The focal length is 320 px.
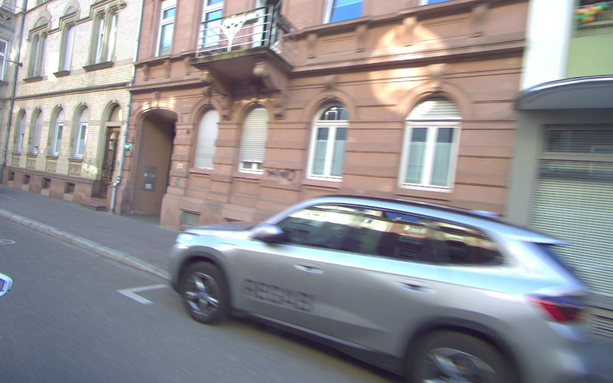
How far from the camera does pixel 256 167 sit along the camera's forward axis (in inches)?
339

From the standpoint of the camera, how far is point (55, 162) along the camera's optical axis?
14.2 meters

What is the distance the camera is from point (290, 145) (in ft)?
25.0

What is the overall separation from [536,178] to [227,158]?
22.9 feet

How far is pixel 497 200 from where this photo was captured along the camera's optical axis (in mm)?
5409

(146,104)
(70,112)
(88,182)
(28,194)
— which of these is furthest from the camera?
(28,194)

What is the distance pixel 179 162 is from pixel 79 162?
6.28 m

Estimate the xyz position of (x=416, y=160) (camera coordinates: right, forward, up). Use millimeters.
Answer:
(2244, 6496, 782)

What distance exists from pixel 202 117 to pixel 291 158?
3768 millimetres

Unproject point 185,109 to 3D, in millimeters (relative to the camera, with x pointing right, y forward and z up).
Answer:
(-3770, 9721, 2688)

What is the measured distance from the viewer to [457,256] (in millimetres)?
2478

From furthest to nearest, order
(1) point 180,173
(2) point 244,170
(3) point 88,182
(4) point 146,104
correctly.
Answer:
1. (3) point 88,182
2. (4) point 146,104
3. (1) point 180,173
4. (2) point 244,170

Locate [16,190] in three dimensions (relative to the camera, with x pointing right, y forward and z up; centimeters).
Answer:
(-1449, 1565, 47)

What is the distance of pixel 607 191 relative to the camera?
5.07m

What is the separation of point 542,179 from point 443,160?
165cm

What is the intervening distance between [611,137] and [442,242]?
466 cm

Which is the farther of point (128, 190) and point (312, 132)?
point (128, 190)

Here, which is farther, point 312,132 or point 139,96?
point 139,96

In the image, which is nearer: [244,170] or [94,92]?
[244,170]

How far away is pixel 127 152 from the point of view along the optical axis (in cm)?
1118

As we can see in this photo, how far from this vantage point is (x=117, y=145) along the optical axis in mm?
11630

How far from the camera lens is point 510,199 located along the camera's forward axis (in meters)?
5.26

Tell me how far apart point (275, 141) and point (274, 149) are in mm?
192
